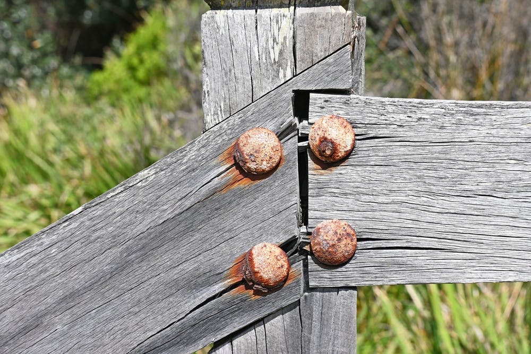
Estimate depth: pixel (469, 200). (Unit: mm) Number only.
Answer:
454
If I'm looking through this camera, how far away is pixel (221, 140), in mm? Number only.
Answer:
460
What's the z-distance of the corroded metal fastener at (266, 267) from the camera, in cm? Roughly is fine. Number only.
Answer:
45
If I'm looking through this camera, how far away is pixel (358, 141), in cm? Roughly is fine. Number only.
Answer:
46
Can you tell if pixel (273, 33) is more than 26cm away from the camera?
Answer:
Yes
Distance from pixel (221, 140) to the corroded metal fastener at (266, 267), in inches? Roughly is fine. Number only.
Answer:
3
